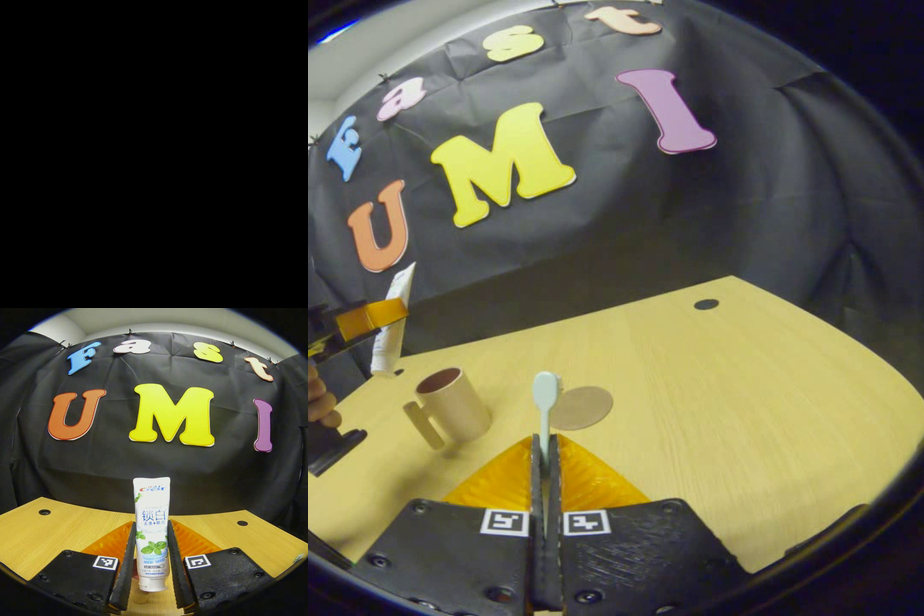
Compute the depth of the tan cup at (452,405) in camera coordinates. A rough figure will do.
approx. 0.26 meters
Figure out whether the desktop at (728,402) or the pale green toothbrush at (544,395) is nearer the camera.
the pale green toothbrush
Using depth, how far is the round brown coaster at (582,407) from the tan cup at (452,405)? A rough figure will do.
approx. 0.16 meters
